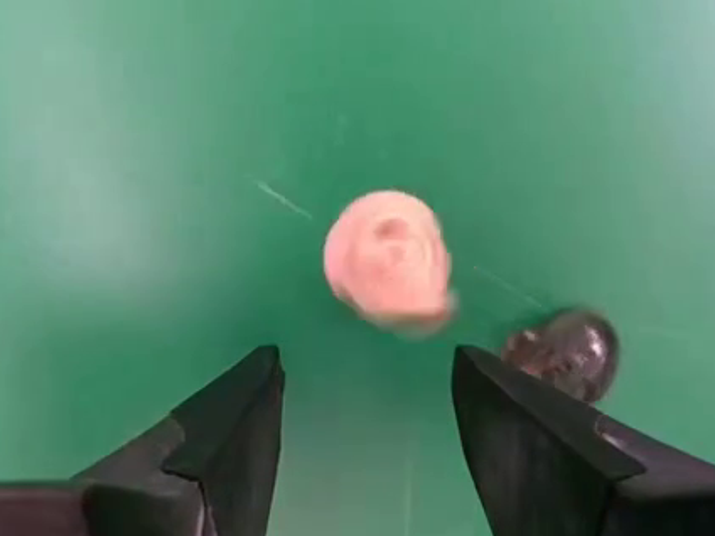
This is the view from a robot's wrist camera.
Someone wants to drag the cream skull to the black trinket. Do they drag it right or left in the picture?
Right
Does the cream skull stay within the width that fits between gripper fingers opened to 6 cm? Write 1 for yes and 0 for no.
1
